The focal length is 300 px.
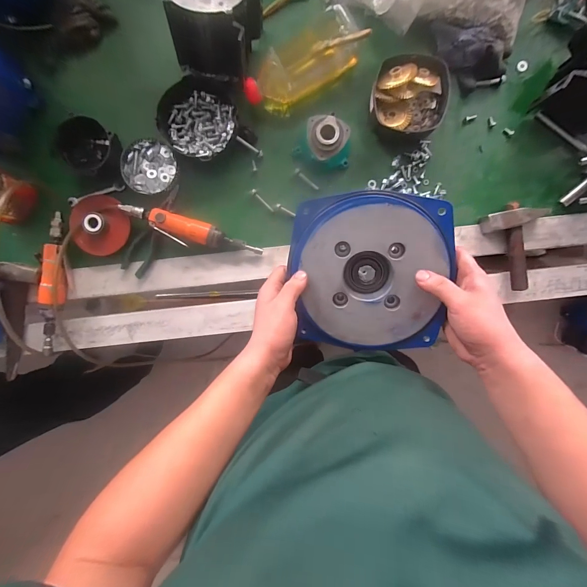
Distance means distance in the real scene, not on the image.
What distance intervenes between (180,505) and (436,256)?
38.7 centimetres

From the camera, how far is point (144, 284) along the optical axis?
60.5 centimetres

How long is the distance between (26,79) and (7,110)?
0.243 ft

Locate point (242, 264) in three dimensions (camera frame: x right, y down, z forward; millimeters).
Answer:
(-103, -59, 610)

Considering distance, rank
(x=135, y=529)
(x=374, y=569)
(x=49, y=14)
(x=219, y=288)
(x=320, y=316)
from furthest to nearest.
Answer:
(x=219, y=288) > (x=49, y=14) > (x=320, y=316) > (x=135, y=529) > (x=374, y=569)

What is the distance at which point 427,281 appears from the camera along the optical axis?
34.7 centimetres

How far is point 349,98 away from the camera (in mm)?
609

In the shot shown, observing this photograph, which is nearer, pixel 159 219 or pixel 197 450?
pixel 197 450

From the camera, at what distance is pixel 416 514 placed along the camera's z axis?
214mm

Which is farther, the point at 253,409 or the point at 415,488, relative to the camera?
the point at 253,409

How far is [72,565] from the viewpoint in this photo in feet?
0.917

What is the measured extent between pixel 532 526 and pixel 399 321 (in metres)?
0.218

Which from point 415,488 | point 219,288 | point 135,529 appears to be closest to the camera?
point 415,488

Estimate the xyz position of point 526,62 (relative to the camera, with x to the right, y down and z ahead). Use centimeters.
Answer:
(45.5, -45.1, 59.2)

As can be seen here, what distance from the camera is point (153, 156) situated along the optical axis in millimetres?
582

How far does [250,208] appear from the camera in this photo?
0.621 m

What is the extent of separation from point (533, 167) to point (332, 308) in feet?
1.813

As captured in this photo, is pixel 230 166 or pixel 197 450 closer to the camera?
pixel 197 450

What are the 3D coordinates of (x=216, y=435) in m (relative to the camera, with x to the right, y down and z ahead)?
(-0.085, 0.158, 0.336)

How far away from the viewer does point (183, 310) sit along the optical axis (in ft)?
2.071

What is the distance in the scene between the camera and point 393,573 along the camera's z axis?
181mm

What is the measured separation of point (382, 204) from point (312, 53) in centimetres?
41.9

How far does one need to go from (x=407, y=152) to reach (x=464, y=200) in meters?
0.151
